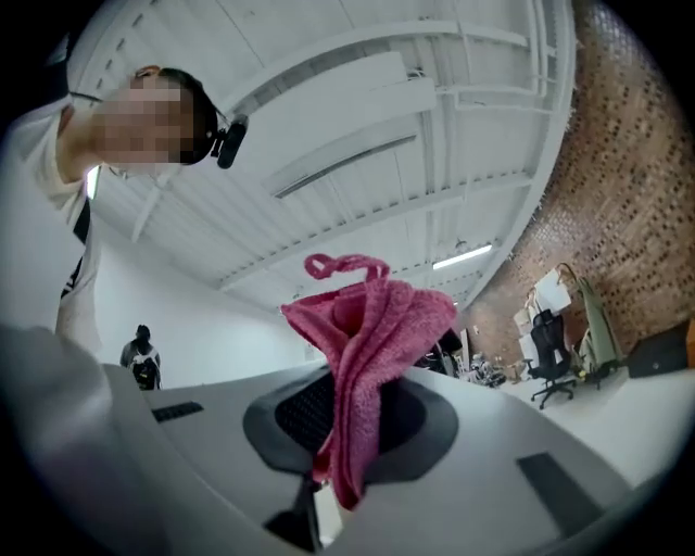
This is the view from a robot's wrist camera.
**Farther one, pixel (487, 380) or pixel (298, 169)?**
pixel (487, 380)

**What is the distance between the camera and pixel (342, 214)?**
around 2.06 m

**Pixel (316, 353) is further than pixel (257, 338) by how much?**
around 1.81 m

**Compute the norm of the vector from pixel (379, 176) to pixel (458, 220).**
around 1.62 m

